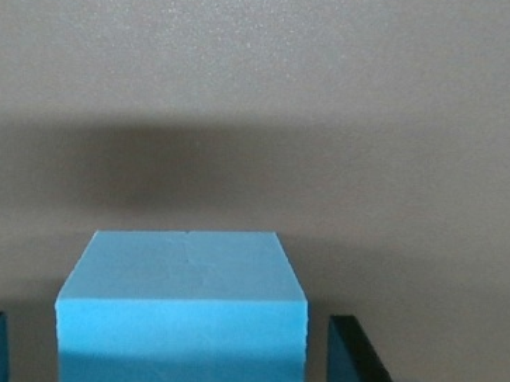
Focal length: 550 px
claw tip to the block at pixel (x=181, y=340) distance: 0.035 m
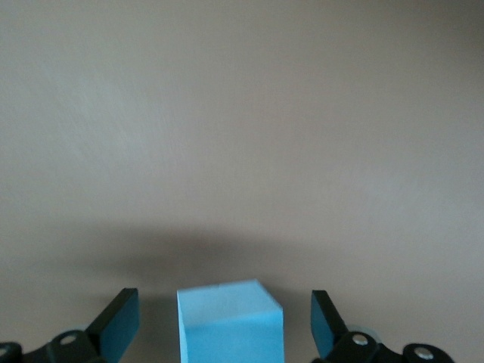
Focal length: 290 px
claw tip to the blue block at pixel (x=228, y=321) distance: 0.014 m
